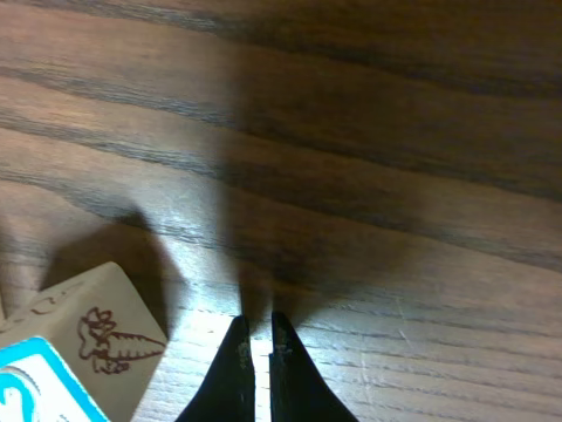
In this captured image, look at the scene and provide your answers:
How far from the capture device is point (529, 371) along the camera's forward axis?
99mm

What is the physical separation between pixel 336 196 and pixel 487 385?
6.4 cm

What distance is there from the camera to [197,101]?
8.1 cm

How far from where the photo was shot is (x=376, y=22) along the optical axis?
0.074m

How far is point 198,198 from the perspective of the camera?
88mm

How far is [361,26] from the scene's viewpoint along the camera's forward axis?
0.245 feet

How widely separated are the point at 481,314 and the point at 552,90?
51 millimetres

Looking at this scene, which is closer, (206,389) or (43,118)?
(206,389)

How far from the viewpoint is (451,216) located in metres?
0.087

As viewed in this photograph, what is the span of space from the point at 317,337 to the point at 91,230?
6.4 cm

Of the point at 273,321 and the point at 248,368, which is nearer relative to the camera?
the point at 248,368

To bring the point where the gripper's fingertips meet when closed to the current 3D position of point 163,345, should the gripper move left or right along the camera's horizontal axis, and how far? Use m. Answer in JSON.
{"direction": "left", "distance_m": 0.024}

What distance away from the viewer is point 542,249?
0.289 feet

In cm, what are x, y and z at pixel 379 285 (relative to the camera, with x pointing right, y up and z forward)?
(2.3, -1.8, 9.3)

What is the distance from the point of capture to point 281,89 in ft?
0.260

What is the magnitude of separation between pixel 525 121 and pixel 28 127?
0.108m

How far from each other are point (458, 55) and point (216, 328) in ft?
0.275

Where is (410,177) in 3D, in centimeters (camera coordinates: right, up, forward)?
(2.8, 0.7, 8.4)

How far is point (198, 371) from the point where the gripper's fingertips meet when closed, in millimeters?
22

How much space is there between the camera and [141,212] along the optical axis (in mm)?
90

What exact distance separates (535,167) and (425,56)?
0.033 metres

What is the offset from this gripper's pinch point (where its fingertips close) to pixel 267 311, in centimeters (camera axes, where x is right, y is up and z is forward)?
(0.4, 0.9, 0.3)

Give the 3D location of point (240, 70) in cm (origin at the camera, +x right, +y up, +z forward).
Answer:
(-0.9, 2.9, 7.8)
